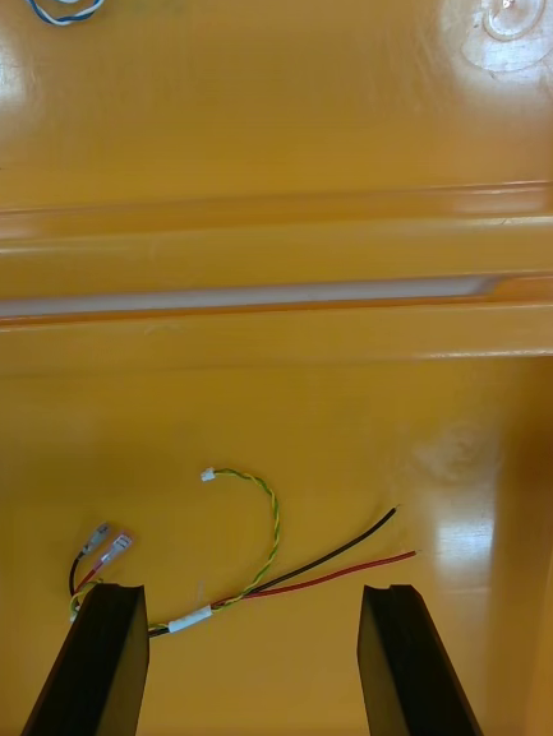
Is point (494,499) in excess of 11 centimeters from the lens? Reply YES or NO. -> YES.
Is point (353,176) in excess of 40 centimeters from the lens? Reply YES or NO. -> NO.
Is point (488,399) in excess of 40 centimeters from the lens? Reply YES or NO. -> NO.
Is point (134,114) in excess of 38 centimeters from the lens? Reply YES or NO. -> NO.
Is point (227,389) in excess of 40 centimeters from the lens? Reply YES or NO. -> NO.
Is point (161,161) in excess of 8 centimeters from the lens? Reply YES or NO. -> YES.
